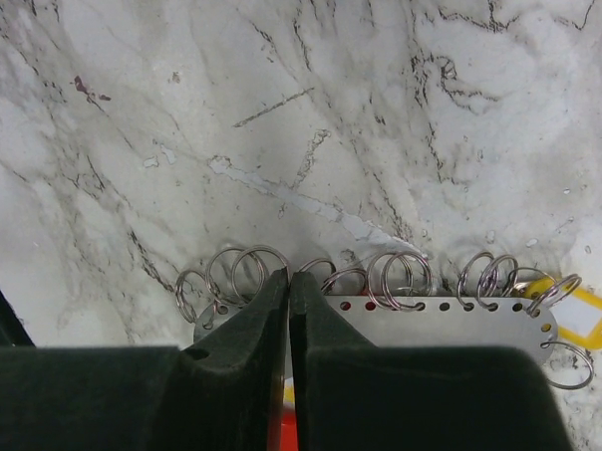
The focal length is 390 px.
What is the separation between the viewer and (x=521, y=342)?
6.44 inches

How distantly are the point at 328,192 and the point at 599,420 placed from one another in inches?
6.65

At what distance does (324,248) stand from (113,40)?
0.109 m

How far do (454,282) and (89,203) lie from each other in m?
0.153

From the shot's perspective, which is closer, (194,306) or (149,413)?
(149,413)

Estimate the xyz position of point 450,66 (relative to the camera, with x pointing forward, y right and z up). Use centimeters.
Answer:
(13.9, 5.3, 5.7)

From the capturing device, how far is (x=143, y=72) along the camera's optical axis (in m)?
0.143

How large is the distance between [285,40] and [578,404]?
0.670 feet

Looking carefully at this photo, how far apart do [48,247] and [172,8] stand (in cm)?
10.7

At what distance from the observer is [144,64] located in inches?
5.60

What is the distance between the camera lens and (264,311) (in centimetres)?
9.9

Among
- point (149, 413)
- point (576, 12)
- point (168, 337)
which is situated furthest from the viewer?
point (168, 337)

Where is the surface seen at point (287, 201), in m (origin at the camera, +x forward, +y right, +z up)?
(0.155, -0.005, 0.009)

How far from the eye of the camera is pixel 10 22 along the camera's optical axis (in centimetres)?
14.0

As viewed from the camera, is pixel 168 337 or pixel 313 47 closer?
pixel 313 47

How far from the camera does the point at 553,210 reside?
0.500ft

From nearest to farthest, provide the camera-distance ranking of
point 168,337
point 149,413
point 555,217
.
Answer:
point 149,413 → point 555,217 → point 168,337

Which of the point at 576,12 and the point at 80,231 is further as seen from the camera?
the point at 80,231

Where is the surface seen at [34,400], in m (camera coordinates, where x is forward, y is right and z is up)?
(0.031, -0.021, -0.014)

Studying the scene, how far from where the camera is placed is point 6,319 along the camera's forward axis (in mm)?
174

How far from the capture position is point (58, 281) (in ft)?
0.549

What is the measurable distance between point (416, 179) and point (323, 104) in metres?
0.046

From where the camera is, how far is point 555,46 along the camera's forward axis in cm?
13.6
